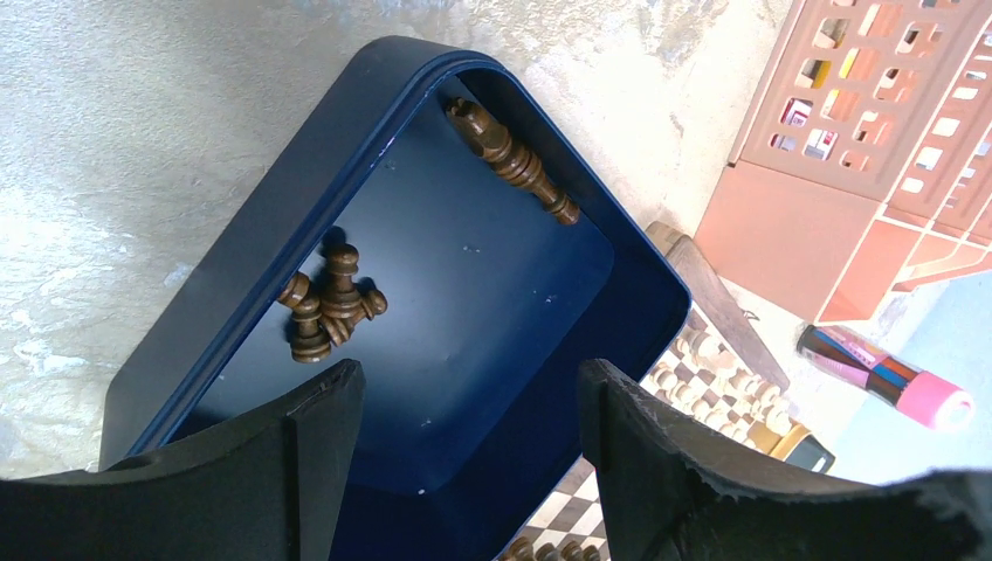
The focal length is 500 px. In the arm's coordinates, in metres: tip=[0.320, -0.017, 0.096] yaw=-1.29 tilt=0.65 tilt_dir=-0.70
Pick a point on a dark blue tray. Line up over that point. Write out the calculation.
Dark blue tray: pixel (491, 303)
Spot straight below the gripper: (377, 265)
Error right in the image ≈ 0.056 m
Error up in the image ≈ -0.035 m
Image right, in the arm's axes = (cos(yaw), sin(yaw)) = (cos(-1.29), sin(-1.29)) = (0.277, -0.961)
Image up, in the arm's axes = (-sin(yaw), cos(yaw)) = (0.961, 0.277)
Move = error right × image right + error up × image up = 0.056 × (0.277, -0.961) + (-0.035) × (0.961, 0.277) = (-0.018, -0.064) m
New position = tip + move = (0.320, -0.017) + (-0.018, -0.064) = (0.302, -0.081) m
Length of the move = √((-0.018)² + (-0.064)²) = 0.066 m
Lined up before the move (within 0.02 m)? 0.066 ≥ 0.02, so no
